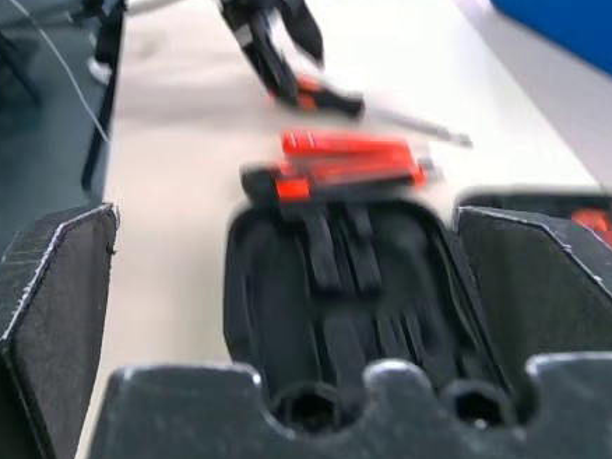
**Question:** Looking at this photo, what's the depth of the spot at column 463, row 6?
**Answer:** around 67.0 centimeters

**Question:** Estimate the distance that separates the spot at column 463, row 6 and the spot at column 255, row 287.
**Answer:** around 50.6 centimeters

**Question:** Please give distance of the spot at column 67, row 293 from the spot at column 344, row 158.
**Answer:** around 37.6 centimeters

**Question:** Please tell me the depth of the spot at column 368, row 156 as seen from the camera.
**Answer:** around 43.9 centimeters

